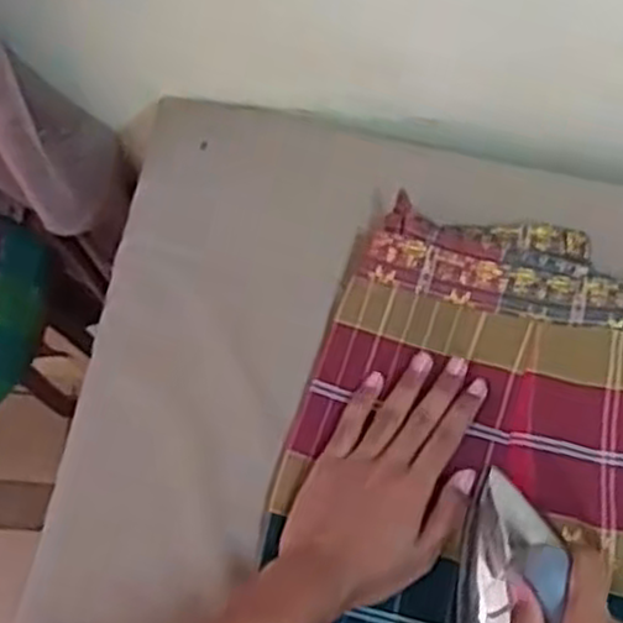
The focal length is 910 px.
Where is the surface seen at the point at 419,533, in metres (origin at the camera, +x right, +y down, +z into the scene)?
(0.066, 0.136, 0.544)

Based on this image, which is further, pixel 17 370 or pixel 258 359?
pixel 17 370

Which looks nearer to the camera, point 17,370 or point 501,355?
point 501,355

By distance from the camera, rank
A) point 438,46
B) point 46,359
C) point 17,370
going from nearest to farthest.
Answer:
point 438,46, point 17,370, point 46,359

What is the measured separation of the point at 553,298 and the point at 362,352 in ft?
0.433

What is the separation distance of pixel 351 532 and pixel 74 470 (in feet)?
0.628

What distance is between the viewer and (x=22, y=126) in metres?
0.612

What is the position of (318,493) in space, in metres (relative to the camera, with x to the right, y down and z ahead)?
(0.004, 0.114, 0.562)

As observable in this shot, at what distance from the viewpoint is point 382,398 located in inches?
23.41

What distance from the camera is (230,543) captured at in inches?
22.58

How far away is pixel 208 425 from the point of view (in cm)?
60.6

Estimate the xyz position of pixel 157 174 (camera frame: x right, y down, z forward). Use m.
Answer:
(-0.108, -0.096, 0.675)

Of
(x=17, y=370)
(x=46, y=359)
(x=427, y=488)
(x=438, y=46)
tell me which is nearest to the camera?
(x=427, y=488)

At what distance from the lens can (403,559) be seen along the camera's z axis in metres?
0.536

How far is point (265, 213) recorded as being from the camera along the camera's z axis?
0.660 metres

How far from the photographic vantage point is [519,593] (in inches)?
18.30

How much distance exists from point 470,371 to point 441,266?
0.241ft

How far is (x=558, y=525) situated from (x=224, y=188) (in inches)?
12.93

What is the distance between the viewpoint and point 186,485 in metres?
0.590

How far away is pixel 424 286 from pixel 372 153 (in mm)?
117

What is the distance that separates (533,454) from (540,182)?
7.45 inches

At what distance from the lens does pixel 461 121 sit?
2.212 ft

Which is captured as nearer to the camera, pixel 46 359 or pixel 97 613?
pixel 97 613
